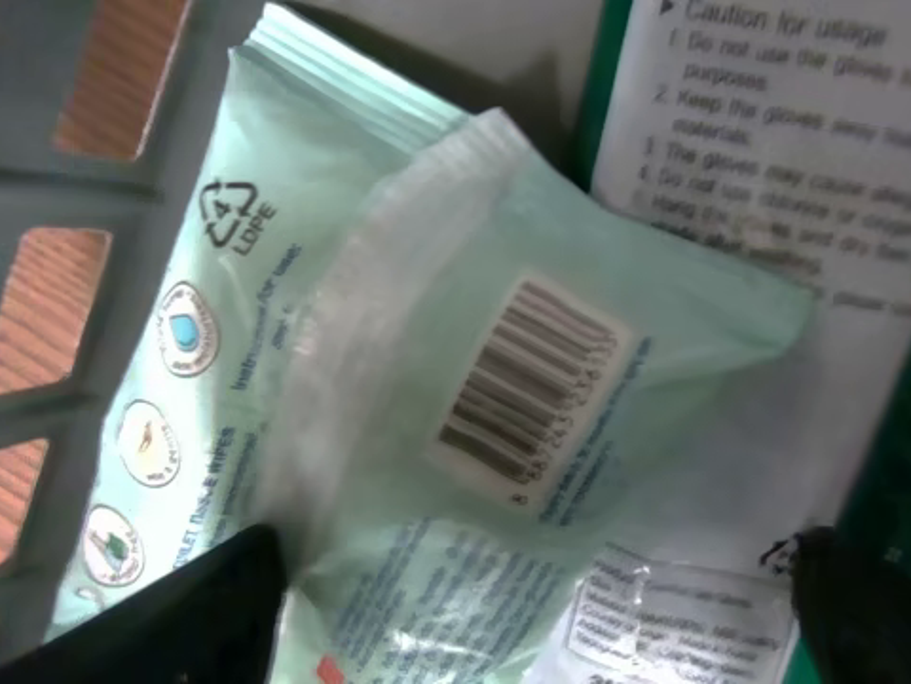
measured fingertip distance to the pale teal wipes packet at pixel (526,335) = 37 millimeters
